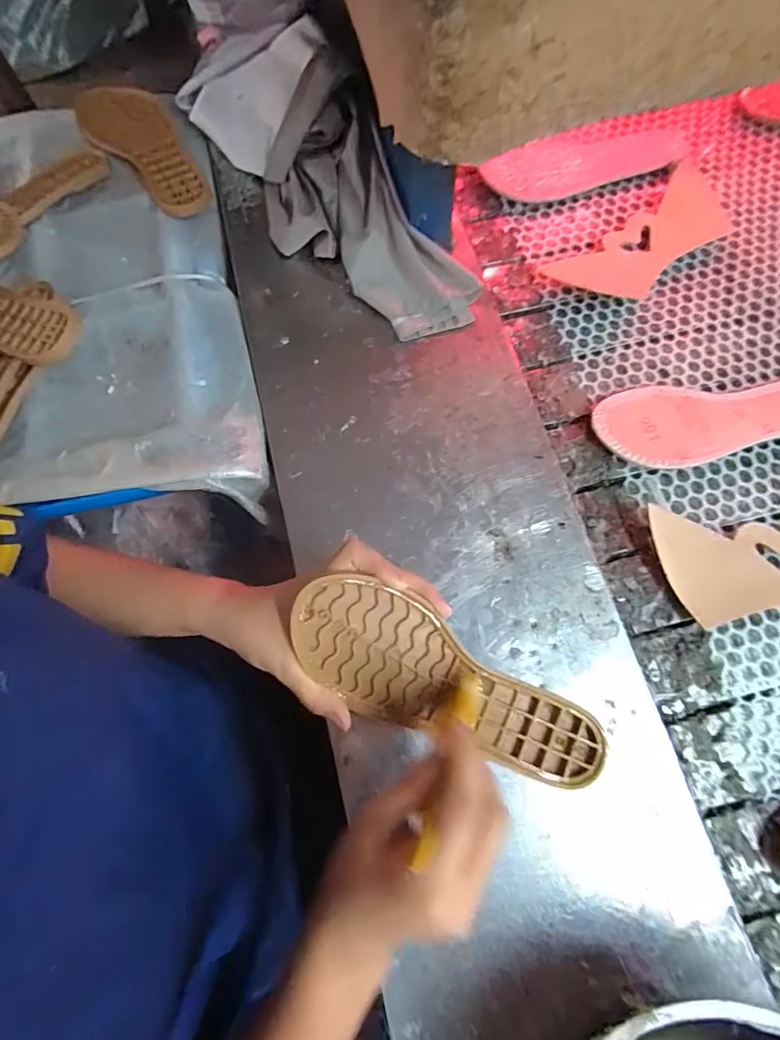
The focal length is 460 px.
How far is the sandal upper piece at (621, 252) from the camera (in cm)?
48.5
